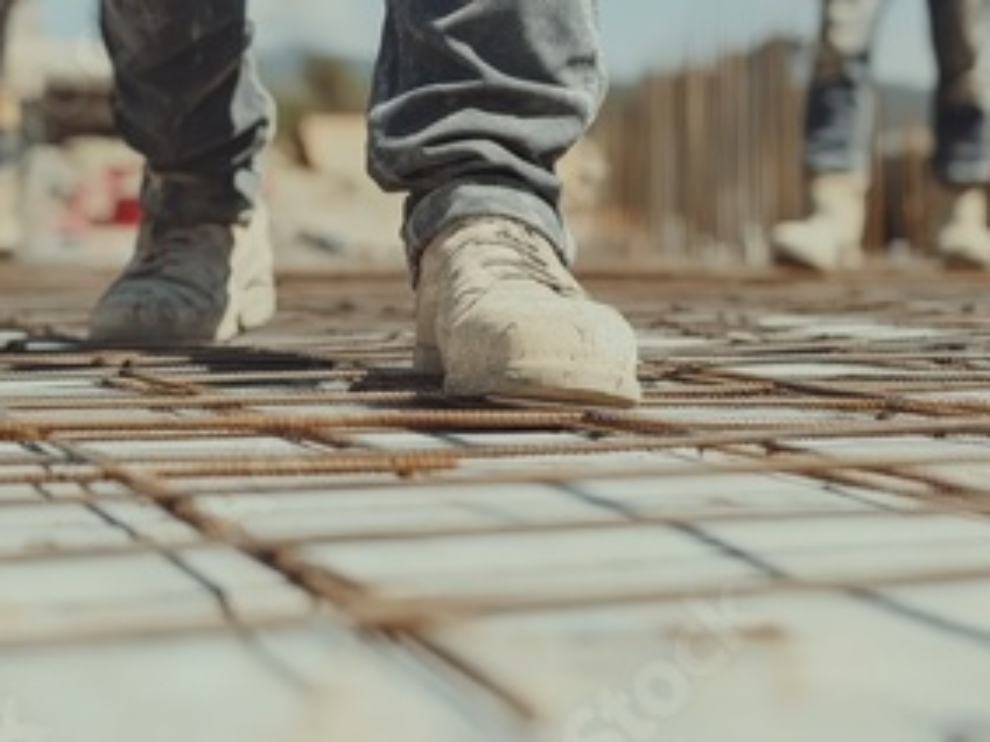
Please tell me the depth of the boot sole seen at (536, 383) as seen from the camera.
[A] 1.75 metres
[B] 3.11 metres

[B]

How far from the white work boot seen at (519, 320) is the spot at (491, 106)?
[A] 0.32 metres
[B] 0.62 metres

[A]

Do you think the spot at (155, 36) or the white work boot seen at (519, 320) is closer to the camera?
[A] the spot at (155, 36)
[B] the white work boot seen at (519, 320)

[B]

